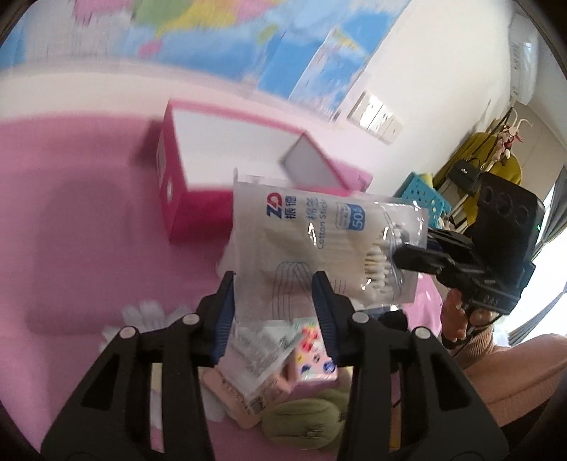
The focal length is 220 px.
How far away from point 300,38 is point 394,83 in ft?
1.006

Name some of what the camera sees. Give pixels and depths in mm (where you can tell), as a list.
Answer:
- green plush [305,415]
- cartoon-printed packet [312,358]: 188 mm

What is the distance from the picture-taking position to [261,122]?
355 millimetres

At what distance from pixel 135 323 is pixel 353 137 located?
1.968 feet

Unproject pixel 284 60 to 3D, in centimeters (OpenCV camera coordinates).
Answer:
(1.7, -28.5, 31.0)

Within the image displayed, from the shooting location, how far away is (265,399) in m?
0.144

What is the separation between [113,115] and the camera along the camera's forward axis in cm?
24.3

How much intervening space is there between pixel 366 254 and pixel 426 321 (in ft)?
1.370

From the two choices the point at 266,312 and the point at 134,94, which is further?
the point at 134,94

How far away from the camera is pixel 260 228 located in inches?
4.21

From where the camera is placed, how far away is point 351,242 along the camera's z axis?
116 mm

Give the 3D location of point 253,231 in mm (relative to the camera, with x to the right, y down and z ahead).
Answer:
(-10, 5, 107)

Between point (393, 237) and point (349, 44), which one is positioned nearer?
point (393, 237)

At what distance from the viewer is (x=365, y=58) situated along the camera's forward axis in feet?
1.139

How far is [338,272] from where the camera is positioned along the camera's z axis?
11.6 centimetres

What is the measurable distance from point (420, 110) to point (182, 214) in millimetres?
756

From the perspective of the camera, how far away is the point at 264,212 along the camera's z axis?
10.9 centimetres

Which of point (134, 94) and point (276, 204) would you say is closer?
point (276, 204)
